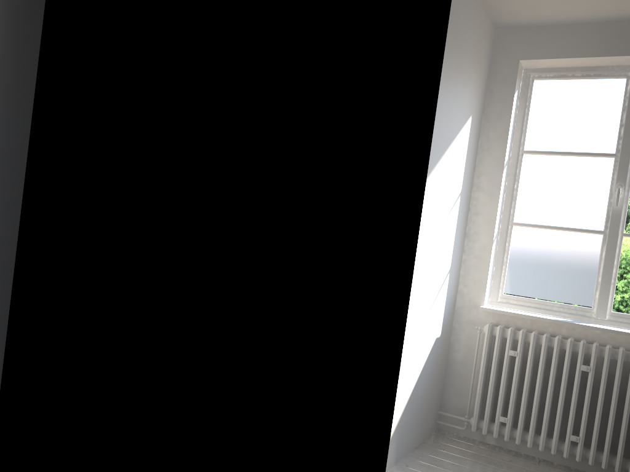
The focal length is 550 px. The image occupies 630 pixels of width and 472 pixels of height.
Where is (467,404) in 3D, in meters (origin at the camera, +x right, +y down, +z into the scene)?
(0.96, 0.93, 3.44)

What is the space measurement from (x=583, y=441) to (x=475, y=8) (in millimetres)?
2453

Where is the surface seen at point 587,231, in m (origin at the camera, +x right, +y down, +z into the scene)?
(1.65, -0.16, 3.30)

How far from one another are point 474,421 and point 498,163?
1584mm

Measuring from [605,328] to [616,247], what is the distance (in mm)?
519

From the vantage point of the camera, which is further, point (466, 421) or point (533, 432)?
point (466, 421)

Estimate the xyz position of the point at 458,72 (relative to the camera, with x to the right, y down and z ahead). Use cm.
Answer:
(76, -98, 288)

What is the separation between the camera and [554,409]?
10.5 ft

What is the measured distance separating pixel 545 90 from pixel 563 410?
1.97 meters

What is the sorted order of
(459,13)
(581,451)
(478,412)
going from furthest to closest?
(478,412)
(581,451)
(459,13)

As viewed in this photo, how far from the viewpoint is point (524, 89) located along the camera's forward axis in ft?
11.4

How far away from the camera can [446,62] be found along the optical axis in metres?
2.69

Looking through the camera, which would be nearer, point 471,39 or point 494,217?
point 471,39

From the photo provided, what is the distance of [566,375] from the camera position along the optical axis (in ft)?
9.96

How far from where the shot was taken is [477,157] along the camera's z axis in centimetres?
346

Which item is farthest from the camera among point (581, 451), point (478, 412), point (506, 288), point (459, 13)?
point (506, 288)

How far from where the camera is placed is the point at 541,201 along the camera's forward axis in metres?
3.45

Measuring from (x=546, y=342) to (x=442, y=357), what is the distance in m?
0.62

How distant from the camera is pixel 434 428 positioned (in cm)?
345

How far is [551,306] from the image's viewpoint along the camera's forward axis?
3.38 metres

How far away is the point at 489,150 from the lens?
3427 millimetres

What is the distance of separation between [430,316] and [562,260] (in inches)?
39.6

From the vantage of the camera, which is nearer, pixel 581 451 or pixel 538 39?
pixel 581 451
